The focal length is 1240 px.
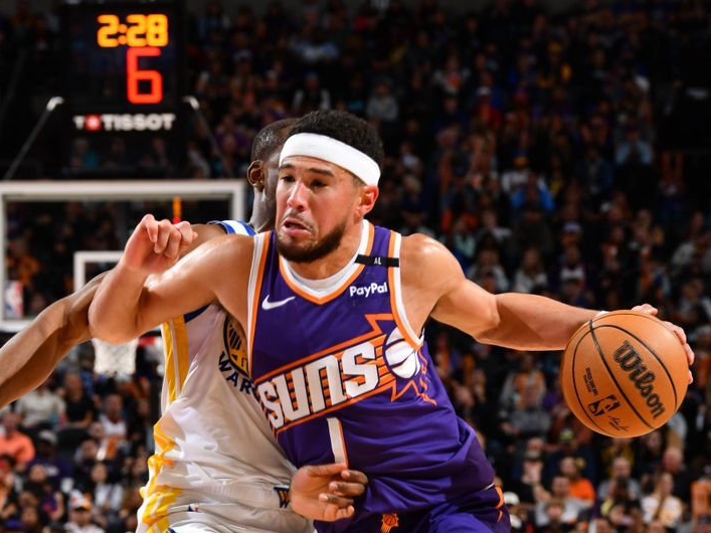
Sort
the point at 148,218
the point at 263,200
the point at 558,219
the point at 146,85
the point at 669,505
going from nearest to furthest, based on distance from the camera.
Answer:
the point at 148,218 → the point at 263,200 → the point at 146,85 → the point at 669,505 → the point at 558,219

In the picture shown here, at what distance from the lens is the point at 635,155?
619 inches

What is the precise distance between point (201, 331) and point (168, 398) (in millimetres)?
295

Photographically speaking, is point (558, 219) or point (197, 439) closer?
point (197, 439)

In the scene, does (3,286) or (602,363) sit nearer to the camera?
(602,363)

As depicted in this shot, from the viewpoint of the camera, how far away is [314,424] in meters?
3.78

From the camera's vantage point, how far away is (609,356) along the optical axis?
158 inches

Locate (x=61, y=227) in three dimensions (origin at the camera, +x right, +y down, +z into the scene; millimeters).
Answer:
(-2486, -328, 10473)

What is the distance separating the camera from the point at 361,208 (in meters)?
3.89

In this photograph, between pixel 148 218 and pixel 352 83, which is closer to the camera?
pixel 148 218

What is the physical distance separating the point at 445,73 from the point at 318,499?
44.9 feet

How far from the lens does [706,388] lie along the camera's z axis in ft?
41.6

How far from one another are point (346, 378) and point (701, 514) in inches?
307

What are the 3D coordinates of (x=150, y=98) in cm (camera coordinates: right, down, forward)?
(-149, -122, 894)

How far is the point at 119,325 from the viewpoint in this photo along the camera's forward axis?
3.72 metres

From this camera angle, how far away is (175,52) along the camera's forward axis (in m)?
8.87

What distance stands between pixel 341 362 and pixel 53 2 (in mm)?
15973

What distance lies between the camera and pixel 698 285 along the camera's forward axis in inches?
540

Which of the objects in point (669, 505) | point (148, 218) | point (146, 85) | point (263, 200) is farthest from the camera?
point (669, 505)

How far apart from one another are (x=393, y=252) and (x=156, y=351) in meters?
7.28

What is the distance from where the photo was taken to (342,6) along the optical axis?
18.1m

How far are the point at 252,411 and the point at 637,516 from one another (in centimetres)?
712

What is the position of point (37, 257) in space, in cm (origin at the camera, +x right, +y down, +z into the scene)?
(-274, -7, 1069)
